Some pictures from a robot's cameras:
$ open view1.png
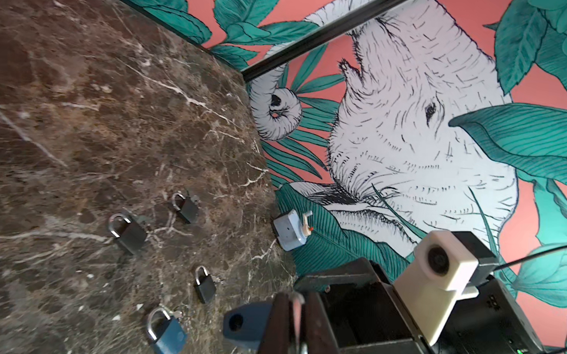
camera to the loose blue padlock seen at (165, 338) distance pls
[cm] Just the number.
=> 34
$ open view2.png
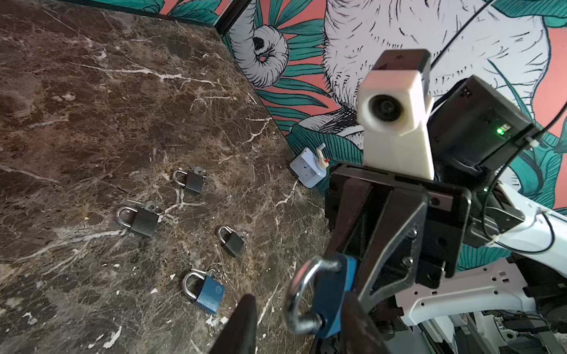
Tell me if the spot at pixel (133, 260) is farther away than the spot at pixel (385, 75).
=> Yes
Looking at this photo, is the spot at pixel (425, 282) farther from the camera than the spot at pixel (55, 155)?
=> No
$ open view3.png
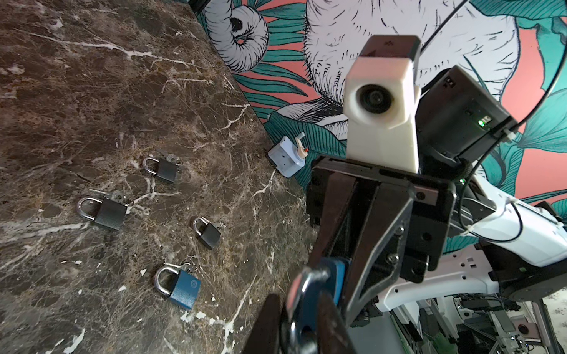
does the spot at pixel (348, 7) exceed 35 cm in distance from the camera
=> Yes
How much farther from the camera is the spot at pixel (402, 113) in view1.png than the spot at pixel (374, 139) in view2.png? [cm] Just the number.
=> 51
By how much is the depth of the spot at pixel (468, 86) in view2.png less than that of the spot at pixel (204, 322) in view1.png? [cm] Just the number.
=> 21
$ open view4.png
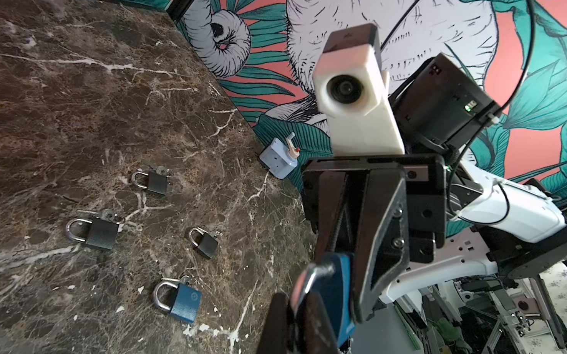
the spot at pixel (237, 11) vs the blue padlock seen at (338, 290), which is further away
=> spot at pixel (237, 11)
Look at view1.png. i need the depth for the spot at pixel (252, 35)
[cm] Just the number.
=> 70
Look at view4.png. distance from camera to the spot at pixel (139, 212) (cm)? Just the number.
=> 38
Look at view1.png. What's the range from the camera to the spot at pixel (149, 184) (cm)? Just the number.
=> 40
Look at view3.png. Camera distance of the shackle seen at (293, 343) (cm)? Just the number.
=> 8
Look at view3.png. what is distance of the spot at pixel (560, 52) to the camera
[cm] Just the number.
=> 49
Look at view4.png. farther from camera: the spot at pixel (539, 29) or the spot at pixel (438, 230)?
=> spot at pixel (539, 29)
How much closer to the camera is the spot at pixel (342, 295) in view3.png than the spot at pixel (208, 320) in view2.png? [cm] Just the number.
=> 26
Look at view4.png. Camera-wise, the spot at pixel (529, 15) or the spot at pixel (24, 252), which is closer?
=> spot at pixel (24, 252)
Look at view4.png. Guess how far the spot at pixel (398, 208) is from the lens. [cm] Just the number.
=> 16
